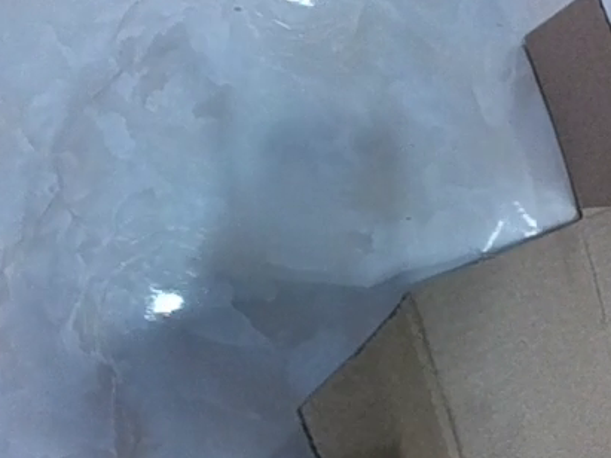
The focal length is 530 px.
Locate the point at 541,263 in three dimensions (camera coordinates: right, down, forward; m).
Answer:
(0.070, 0.010, 0.145)

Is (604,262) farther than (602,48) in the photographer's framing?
Yes

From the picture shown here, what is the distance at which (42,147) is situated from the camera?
0.13 meters

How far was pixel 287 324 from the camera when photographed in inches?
5.32

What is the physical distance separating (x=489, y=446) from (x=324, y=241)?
78mm

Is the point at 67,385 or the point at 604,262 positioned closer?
the point at 67,385

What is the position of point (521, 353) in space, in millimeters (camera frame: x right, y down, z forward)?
(63, 36, 143)

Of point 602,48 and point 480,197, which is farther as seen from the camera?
point 480,197

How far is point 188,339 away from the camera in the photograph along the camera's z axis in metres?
0.13

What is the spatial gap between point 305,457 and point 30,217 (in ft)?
0.32

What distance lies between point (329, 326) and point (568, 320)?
7.5 centimetres

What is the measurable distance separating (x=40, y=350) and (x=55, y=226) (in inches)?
1.30

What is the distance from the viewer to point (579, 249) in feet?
0.48

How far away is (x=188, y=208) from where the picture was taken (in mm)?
134

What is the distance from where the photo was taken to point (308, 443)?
0.13 meters

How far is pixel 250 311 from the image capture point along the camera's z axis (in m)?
0.13

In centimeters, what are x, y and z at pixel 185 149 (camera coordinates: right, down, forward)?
(-3.1, -2.1, 13.4)

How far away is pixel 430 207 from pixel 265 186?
0.148ft

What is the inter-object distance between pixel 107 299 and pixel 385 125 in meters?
0.09

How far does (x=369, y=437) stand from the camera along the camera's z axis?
13.2 cm

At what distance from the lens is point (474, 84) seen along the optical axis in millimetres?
145
